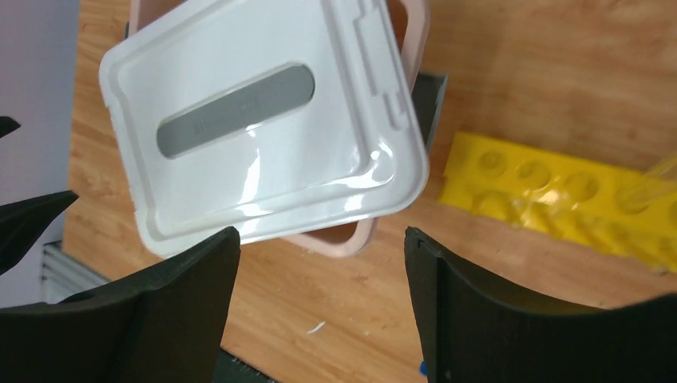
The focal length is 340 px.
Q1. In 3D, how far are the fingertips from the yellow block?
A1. 8.0 inches, roughly.

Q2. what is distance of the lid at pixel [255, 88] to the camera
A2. 10.6 inches from the camera.

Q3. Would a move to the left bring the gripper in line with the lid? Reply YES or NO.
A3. YES

